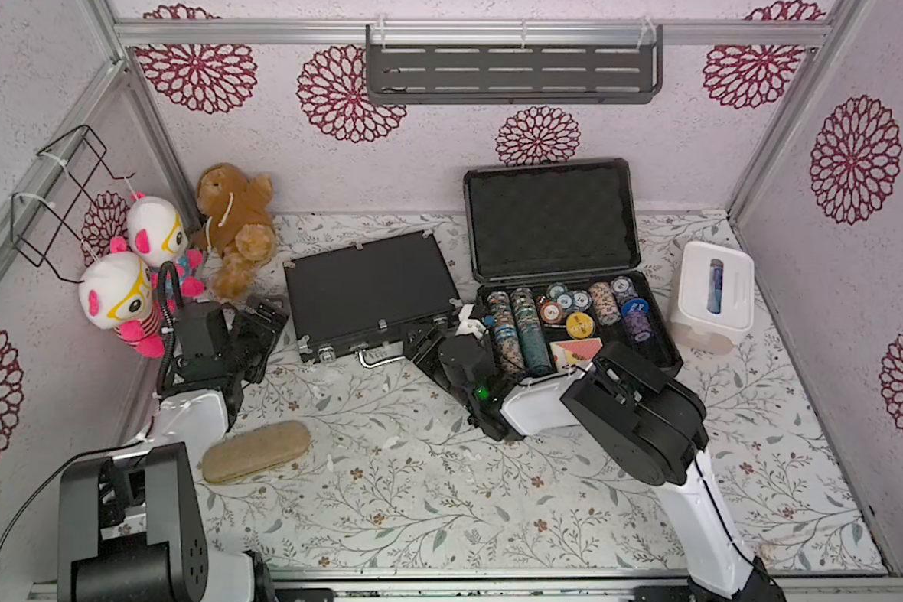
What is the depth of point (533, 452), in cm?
90.6
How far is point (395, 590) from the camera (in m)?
0.785
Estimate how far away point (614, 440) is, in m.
0.572
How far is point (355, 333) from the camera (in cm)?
100.4
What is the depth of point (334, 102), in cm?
107.3
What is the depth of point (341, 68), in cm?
101.9
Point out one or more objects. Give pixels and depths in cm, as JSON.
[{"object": "white tissue box", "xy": [715, 288], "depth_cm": 104.8}, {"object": "brown teddy bear", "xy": [236, 220], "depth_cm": 111.2}]
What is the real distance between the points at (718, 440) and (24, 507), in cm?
91.5
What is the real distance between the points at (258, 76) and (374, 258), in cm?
38.9
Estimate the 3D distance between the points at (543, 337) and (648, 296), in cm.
21.9
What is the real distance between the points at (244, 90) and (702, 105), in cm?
86.0
